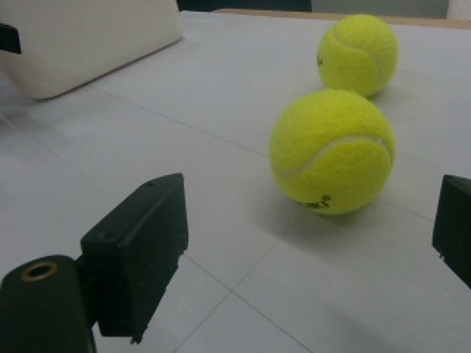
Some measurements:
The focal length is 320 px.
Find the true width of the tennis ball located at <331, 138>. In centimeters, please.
6.1 centimeters, roughly.
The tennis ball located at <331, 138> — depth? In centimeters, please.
Maybe 14.5 centimeters.
